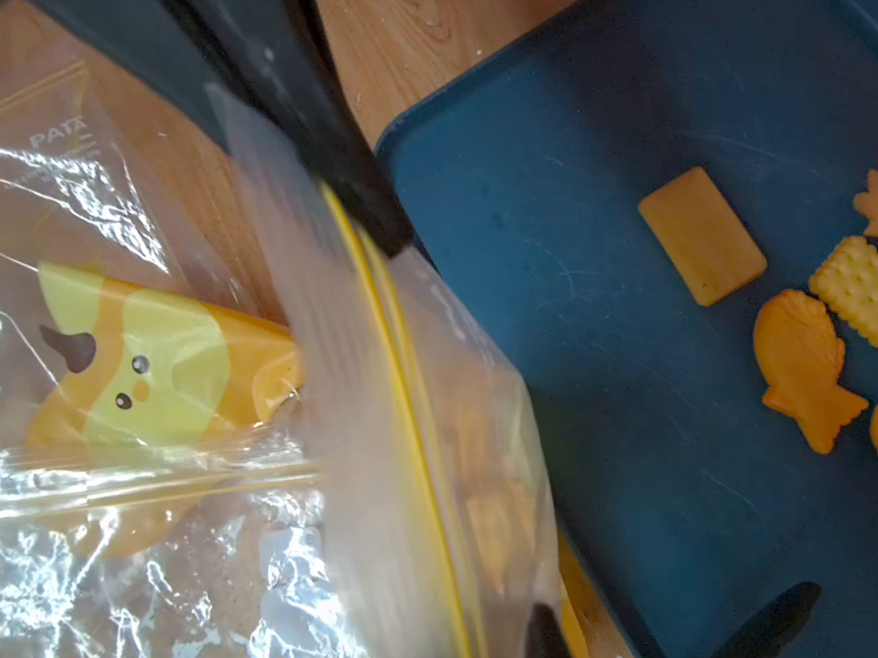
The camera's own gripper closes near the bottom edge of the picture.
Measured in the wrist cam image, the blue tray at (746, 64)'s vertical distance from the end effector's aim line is 0.079 meters up.
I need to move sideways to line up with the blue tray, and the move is 0.126 meters to the right.
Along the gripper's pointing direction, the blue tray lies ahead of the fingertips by 0.244 meters.
